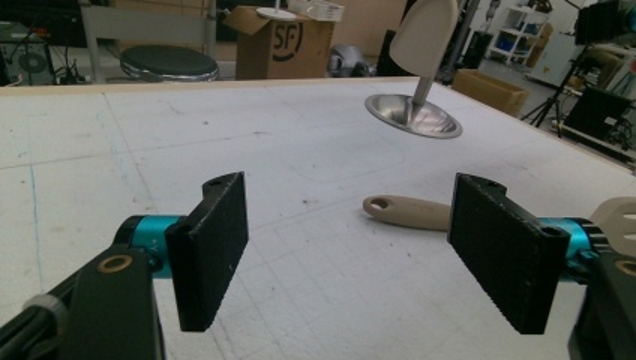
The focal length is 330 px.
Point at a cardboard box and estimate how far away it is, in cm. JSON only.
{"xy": [504, 96], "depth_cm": 194.5}
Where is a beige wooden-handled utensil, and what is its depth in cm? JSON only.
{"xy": [398, 210], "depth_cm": 25.9}
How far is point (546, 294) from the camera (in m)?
0.071
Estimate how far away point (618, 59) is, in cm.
329.0
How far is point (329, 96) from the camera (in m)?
0.485
